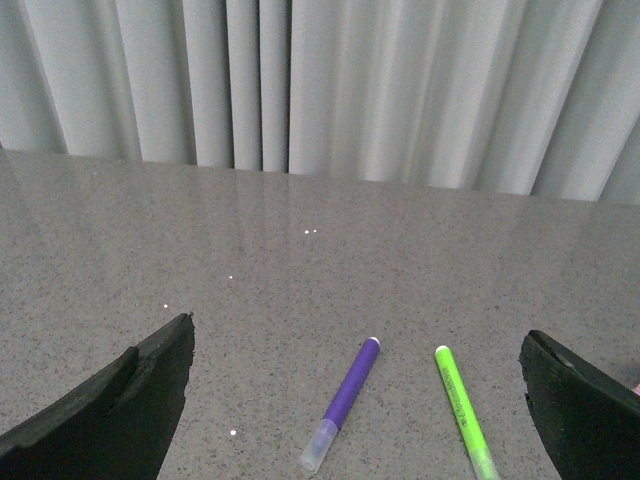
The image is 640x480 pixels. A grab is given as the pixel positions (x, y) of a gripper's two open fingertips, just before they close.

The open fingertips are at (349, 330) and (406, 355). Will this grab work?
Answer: No

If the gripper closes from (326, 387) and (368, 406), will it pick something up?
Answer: Yes

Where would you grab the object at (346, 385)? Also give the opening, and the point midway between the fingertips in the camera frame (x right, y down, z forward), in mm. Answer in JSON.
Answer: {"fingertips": [[330, 380], [370, 399]], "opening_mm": 38, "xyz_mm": [26, 122, 337]}

